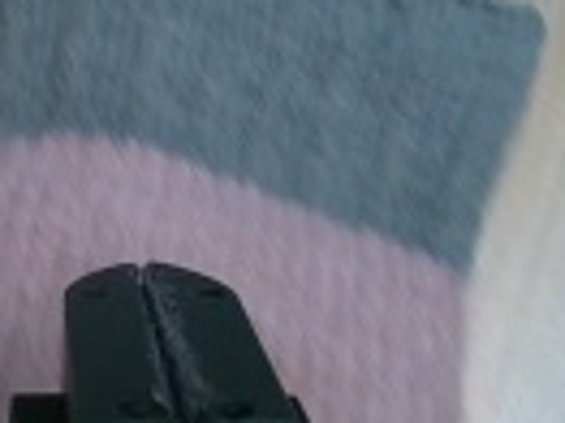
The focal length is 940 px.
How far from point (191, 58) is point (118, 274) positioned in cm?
6.8

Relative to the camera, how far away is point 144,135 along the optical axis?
0.149m

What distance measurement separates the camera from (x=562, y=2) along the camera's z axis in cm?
21.2

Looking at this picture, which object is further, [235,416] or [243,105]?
[243,105]

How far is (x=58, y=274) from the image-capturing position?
0.437ft

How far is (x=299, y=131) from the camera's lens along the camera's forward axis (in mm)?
160

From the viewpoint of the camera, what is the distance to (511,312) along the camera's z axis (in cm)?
17.1

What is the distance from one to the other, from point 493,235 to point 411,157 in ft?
0.081

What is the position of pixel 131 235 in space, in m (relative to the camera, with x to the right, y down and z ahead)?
(-0.023, 0.004, 0.141)

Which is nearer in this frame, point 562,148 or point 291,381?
point 291,381

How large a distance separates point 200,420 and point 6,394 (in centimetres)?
4.6

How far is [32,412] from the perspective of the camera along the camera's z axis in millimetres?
85

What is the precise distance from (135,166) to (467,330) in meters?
0.063

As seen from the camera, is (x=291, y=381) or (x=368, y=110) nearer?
(x=291, y=381)

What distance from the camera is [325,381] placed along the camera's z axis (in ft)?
0.440

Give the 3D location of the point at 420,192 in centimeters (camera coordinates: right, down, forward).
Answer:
(2.1, -0.3, 16.0)

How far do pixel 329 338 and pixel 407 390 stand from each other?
0.043 feet

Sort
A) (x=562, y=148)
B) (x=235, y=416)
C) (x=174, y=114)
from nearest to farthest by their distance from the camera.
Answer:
(x=235, y=416), (x=174, y=114), (x=562, y=148)

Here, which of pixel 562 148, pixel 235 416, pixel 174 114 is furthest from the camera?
pixel 562 148

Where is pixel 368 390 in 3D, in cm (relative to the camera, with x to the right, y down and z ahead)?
(1.1, 2.5, 13.6)

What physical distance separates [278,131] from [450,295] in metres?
0.037

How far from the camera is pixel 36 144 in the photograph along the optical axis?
0.145 meters

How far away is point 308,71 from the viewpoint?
0.167m
